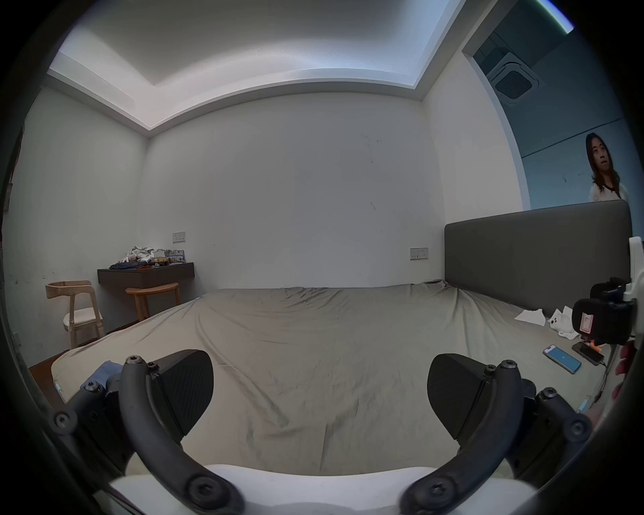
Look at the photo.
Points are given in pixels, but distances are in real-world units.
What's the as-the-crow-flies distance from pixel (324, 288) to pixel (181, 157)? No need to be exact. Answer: 6 feet
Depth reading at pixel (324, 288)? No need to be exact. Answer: 5 feet
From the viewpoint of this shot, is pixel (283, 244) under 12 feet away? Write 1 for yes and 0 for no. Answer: 1
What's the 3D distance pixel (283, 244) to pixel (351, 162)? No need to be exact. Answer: 3 feet
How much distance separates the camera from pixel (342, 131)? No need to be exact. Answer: 5 feet
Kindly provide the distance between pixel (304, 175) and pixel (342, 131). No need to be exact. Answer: 2 feet
